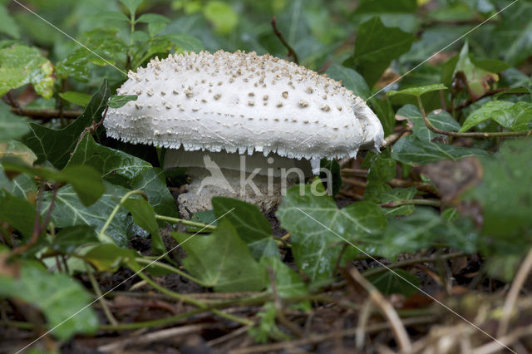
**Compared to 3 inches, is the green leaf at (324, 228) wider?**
No

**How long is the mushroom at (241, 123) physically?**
About 4.9 inches

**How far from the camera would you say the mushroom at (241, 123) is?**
About 12.4 inches

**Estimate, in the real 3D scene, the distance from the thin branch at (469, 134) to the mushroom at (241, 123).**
About 4.5 inches

